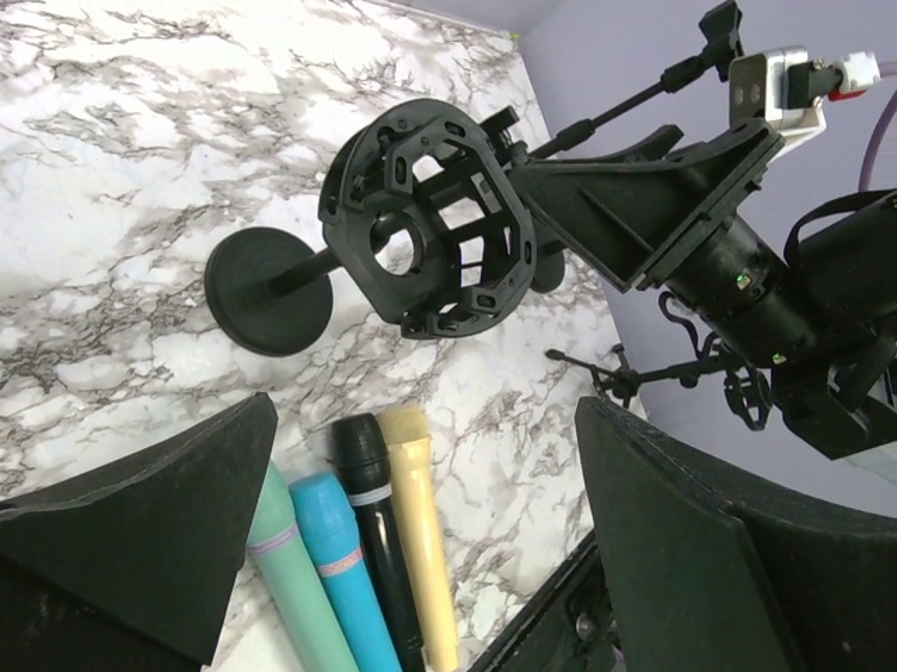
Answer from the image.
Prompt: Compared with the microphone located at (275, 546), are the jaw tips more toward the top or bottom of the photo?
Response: The jaw tips are nearer the top of the photo than the microphone located at (275, 546).

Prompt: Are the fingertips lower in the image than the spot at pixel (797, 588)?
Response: No.

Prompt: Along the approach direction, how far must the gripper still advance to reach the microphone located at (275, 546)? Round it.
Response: The microphone located at (275, 546): 5 cm.

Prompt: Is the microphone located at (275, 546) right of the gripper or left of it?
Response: Left, no doubt.

